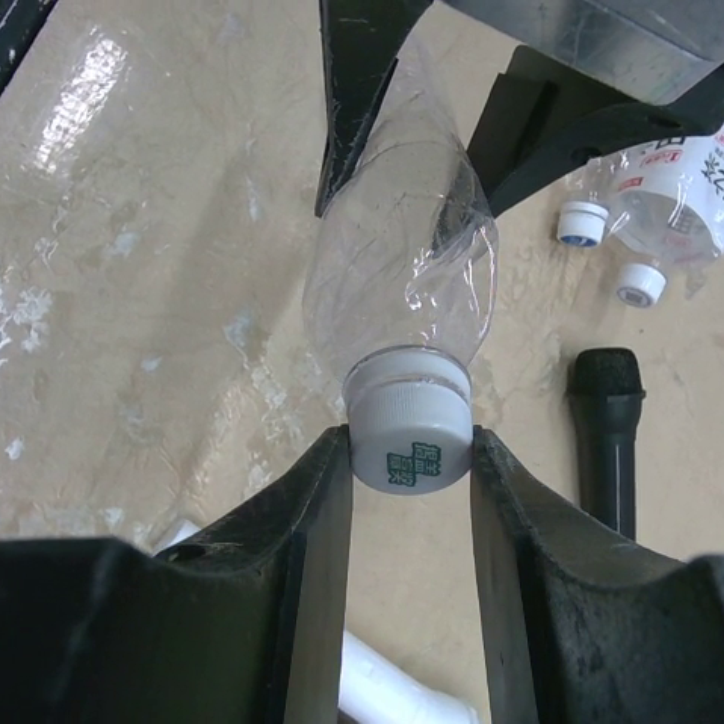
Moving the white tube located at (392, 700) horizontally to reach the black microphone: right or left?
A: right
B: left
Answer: A
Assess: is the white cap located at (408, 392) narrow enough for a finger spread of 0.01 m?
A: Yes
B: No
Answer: B
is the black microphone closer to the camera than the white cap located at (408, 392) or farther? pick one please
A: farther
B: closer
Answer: A
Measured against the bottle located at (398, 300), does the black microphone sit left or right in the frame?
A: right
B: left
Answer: A
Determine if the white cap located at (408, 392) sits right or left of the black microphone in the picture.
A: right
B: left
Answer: B
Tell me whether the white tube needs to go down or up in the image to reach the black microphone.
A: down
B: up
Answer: B
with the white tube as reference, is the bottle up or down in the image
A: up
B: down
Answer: A
